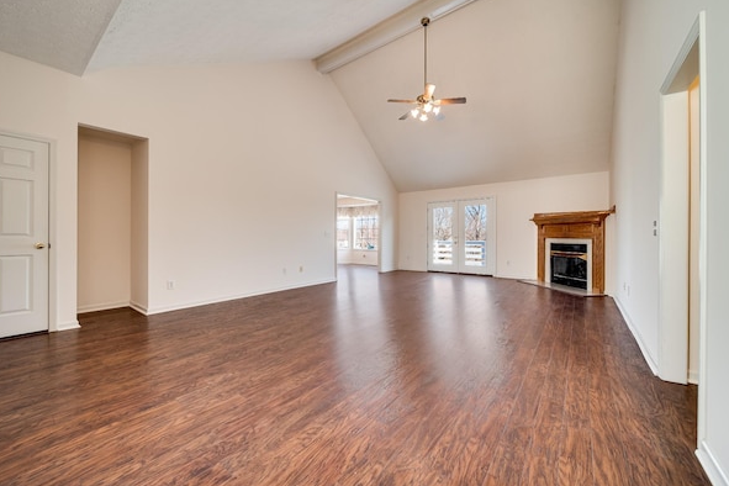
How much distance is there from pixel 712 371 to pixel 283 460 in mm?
1912

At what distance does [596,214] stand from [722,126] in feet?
16.2

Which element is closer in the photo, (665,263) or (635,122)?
(665,263)

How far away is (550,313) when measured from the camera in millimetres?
4046

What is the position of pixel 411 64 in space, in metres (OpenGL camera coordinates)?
(0.83, 3.16, -5.50)

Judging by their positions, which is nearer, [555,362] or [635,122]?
[555,362]

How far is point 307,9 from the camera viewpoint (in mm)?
3556

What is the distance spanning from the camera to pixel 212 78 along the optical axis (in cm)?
462

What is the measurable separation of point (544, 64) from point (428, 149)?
2.74m

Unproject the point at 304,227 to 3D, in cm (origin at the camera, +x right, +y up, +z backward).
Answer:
(-119, 31, -619)

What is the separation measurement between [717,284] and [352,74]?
6351mm

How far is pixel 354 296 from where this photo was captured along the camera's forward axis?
17.4 ft

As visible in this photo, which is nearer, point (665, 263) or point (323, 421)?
point (323, 421)

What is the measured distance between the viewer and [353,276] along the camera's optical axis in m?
7.77

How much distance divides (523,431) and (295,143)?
5.60 metres

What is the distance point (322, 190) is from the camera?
6564mm

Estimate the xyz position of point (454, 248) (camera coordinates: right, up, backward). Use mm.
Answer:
(2364, -136, -8224)

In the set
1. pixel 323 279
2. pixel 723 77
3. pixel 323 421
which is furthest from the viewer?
pixel 323 279

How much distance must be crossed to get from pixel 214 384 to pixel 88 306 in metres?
3.35

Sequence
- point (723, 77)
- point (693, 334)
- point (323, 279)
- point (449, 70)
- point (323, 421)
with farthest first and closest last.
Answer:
point (323, 279), point (449, 70), point (693, 334), point (323, 421), point (723, 77)

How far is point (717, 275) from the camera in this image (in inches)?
50.9

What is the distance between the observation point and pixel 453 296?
5235mm

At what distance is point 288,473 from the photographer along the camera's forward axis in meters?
1.37
